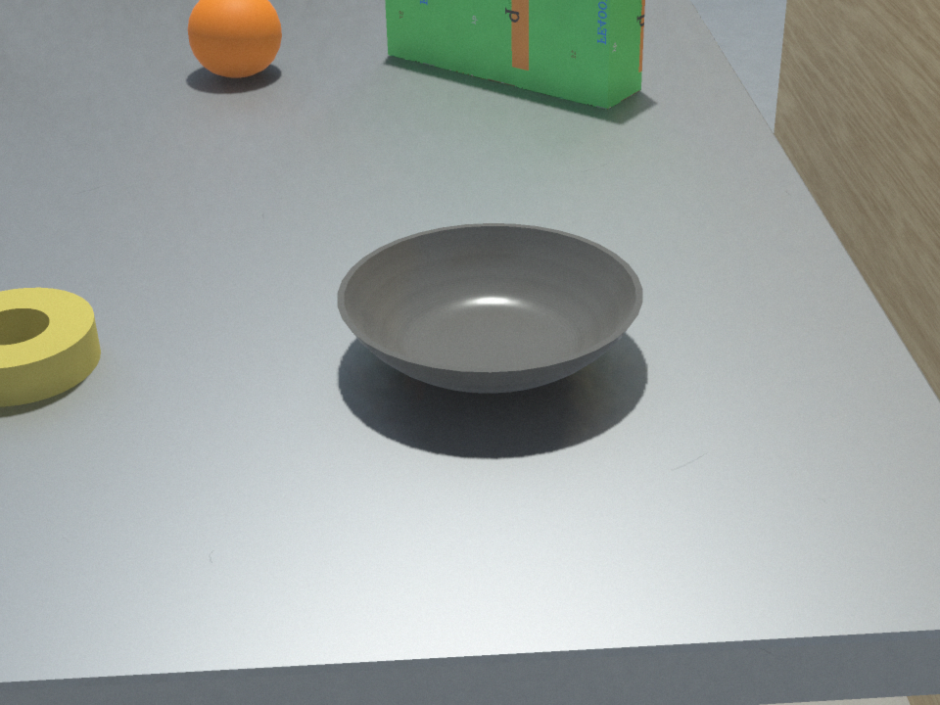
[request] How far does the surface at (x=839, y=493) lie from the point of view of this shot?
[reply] 53.3 cm
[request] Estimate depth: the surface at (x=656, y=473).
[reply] 54.6 cm
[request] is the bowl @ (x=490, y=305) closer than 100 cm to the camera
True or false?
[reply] True
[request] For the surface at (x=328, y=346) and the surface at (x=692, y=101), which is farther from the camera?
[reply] The surface at (x=692, y=101)
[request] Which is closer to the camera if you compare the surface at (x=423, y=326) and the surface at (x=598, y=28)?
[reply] The surface at (x=423, y=326)
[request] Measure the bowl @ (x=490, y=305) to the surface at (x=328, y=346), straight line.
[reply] 7.8 cm
